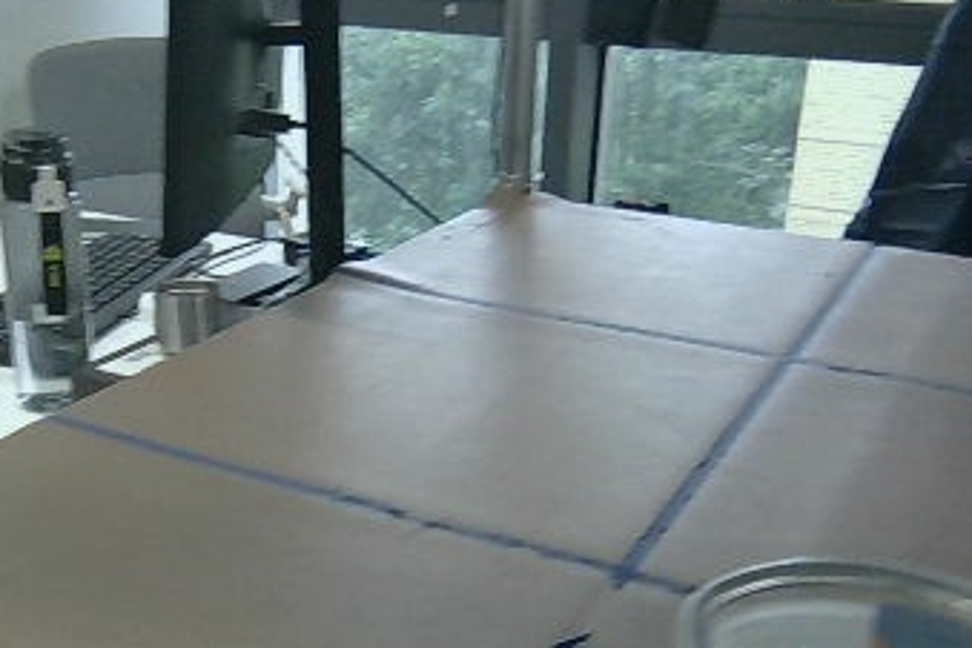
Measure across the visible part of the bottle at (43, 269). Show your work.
Real size ≈ 6.4 cm
Opposite edges: (7, 272), (84, 267)
Apparent size = sqrt((84 - 7)^2 + (272 - 267)^2) = 77 px
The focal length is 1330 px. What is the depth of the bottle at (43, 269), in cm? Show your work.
Distance = focal length * real size / apparent size = 1330 * 6.4 / 77 = 110.5 cm
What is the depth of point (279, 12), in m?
1.34
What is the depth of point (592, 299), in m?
1.17
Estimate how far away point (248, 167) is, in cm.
133.1
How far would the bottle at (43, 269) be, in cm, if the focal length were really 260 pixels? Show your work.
Distance = focal length * real size / apparent size = 260 * 6.4 / 77 = 21.6 cm
